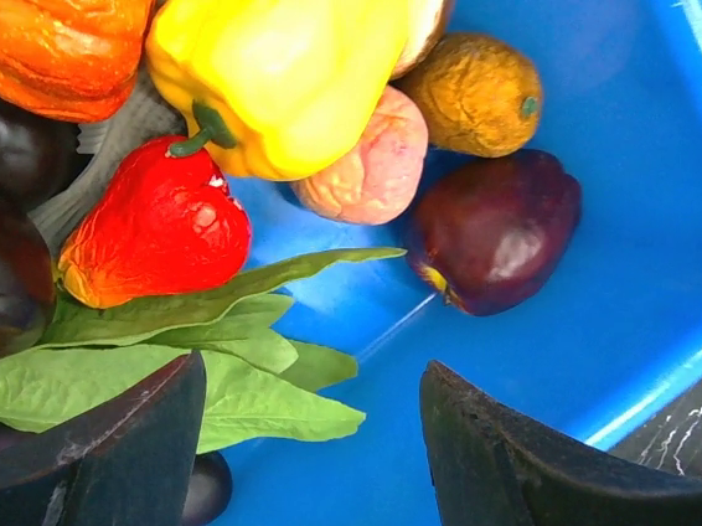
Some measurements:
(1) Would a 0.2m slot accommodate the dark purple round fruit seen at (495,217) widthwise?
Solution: Yes
